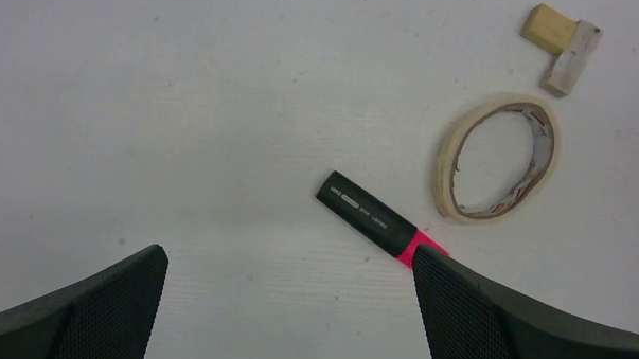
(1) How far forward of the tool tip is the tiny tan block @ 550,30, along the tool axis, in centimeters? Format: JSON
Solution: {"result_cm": 21.1}
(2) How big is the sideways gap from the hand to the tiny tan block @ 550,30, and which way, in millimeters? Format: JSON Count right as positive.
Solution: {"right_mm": 186}
